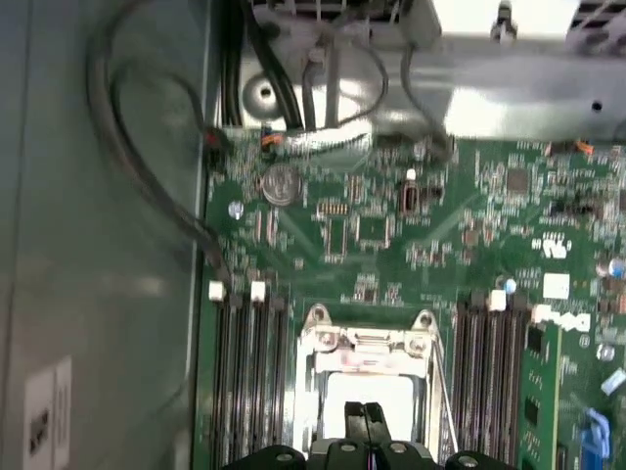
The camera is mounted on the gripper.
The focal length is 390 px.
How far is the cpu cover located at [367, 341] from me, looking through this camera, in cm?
I'd estimate 20.0 centimeters.
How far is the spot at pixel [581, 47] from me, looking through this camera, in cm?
I'd estimate 21.4 centimeters.
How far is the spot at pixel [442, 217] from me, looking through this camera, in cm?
I'd estimate 20.4 centimeters.
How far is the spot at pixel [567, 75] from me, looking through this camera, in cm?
I'd estimate 21.5 centimeters.
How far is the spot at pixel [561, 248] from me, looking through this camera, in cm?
I'd estimate 20.6 centimeters.
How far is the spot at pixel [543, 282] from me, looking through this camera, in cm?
I'd estimate 20.7 centimeters.
